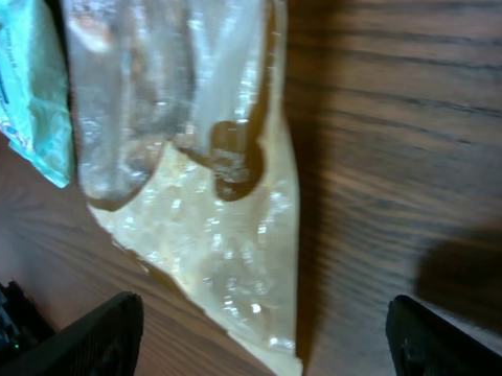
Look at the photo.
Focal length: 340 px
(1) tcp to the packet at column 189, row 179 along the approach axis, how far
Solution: 3.2 centimetres
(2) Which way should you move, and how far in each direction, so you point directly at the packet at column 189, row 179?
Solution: 2.6 centimetres left, 2.6 centimetres up
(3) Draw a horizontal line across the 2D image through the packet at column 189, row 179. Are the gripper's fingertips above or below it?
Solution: below
